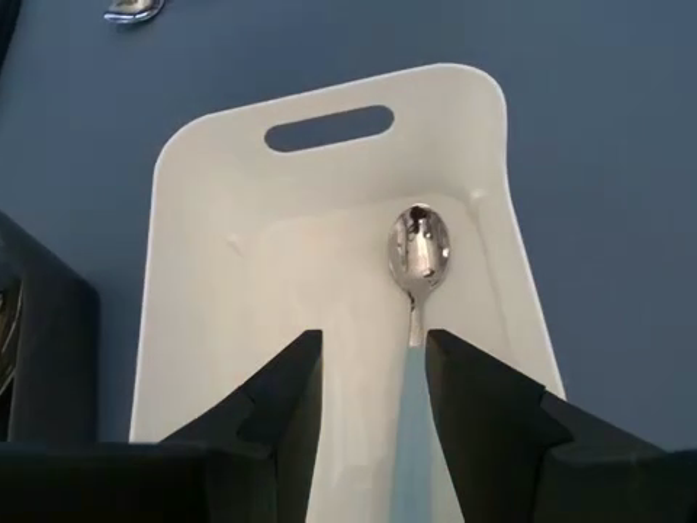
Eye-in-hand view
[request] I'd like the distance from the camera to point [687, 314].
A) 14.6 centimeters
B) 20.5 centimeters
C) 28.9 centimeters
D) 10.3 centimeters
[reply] B
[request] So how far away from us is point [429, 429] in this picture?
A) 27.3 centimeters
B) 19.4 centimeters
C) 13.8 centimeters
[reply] B
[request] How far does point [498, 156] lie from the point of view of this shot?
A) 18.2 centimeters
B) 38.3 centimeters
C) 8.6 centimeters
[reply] A
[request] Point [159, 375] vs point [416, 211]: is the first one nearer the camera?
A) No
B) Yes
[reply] B
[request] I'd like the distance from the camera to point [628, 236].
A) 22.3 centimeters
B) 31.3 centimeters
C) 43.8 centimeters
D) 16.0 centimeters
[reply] A
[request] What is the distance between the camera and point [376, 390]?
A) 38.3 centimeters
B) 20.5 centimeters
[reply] B
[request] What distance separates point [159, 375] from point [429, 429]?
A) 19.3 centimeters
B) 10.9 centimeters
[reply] B
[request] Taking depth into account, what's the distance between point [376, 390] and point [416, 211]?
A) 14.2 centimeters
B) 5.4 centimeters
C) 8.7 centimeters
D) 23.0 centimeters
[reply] C
